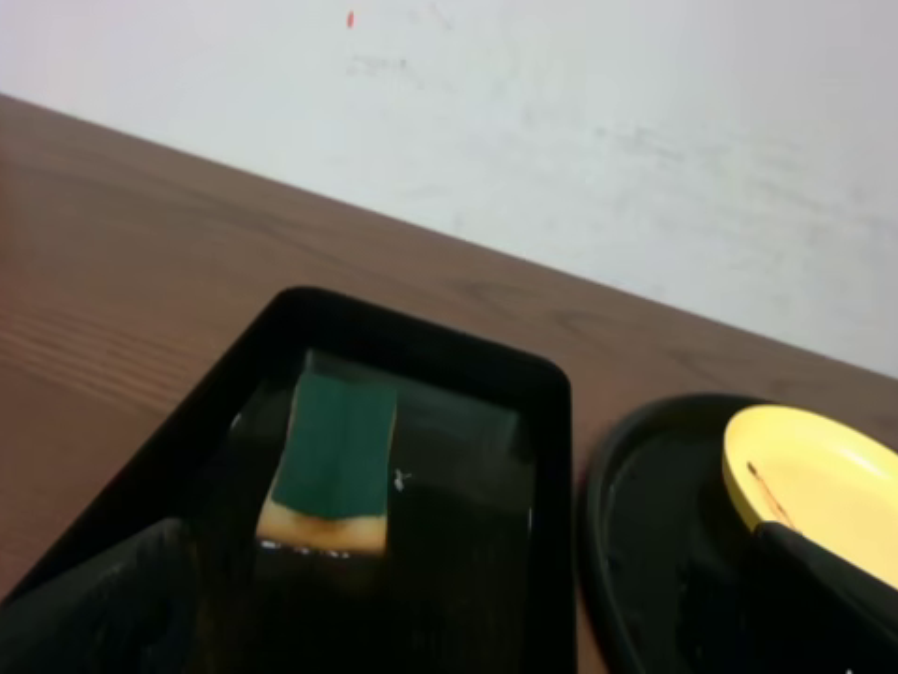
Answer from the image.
What translation of the gripper, in its own frame, lands the fingertips on the rectangular black tray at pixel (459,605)?
=> 0.5 centimeters left; 15.5 centimeters down; 12.1 centimeters forward
The sponge on the left side of the tool?
=> yes
Which way must you shift to be aligned with the yellow plate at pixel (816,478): left or right?
=> right
With 11 centimeters more along my pointing direction, would I still be short of the yellow plate?
=> yes
How far must the end effector move forward until its tips are level with the sponge?
=> about 13.8 centimeters
